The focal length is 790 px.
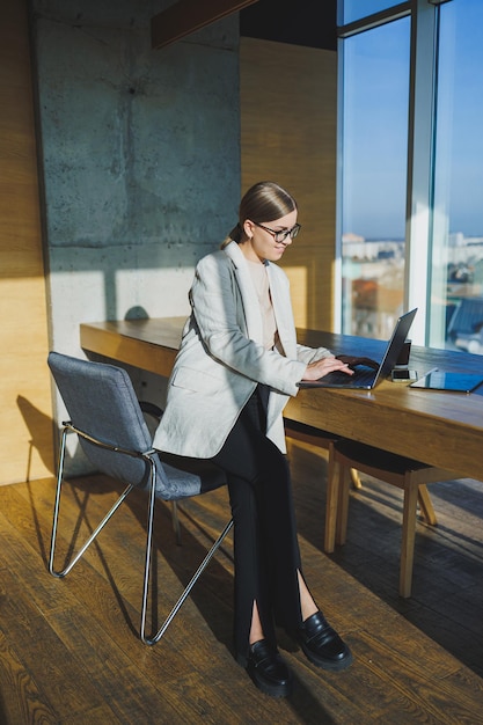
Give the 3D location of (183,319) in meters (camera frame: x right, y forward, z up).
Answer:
(-0.33, 4.51, 0.25)

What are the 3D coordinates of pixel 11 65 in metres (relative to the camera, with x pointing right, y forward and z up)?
(-1.18, 4.03, 1.52)

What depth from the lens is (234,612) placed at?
8.39 feet

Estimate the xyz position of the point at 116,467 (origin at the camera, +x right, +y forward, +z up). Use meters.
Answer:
(-0.44, 2.79, -0.37)

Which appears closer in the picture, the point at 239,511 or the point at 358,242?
the point at 239,511

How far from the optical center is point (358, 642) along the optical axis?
2605 millimetres

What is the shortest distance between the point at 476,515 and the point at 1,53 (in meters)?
3.28

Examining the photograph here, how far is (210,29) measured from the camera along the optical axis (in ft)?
14.6

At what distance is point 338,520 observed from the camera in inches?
132

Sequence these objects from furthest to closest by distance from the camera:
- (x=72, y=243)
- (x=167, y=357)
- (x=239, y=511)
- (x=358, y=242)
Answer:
(x=358, y=242) → (x=72, y=243) → (x=167, y=357) → (x=239, y=511)

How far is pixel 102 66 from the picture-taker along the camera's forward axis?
13.7 feet

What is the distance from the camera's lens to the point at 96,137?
13.8ft

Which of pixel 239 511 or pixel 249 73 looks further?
pixel 249 73

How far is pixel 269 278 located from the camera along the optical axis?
281 centimetres

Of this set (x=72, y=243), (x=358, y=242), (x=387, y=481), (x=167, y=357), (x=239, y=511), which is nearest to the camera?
(x=239, y=511)

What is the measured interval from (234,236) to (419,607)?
1.49 meters

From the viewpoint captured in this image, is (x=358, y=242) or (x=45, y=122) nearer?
(x=45, y=122)

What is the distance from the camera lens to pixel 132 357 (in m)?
3.83

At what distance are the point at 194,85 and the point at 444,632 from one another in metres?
3.19

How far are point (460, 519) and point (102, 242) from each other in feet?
7.70

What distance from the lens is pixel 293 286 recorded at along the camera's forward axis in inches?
208

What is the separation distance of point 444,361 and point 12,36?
273 centimetres

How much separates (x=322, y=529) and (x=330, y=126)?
286 centimetres
